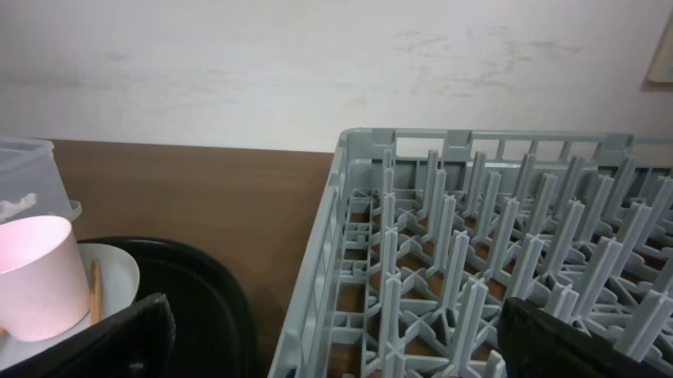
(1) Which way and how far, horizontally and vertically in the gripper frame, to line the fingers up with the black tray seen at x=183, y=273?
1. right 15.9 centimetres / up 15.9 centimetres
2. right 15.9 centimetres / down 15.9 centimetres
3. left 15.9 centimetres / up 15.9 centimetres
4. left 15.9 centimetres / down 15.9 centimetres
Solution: 4
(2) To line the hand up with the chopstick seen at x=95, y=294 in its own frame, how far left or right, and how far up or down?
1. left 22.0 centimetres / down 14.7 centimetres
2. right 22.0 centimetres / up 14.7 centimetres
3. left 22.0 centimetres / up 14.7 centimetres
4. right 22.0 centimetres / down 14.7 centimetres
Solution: 1
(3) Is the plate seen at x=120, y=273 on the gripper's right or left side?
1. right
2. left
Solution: 2
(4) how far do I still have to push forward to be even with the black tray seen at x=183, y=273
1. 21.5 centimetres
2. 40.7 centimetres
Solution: 1
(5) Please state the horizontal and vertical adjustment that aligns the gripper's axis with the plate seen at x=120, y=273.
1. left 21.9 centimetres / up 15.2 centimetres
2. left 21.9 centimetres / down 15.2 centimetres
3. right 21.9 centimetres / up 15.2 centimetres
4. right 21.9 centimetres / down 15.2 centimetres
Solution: 2
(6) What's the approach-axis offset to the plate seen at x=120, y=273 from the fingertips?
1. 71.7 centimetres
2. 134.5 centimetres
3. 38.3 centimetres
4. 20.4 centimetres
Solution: 4
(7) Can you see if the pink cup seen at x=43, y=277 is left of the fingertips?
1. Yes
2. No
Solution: 1
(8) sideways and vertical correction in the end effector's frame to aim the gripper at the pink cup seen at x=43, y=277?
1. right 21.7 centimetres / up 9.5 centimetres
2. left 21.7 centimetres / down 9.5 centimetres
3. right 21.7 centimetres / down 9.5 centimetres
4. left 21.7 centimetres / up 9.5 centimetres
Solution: 2
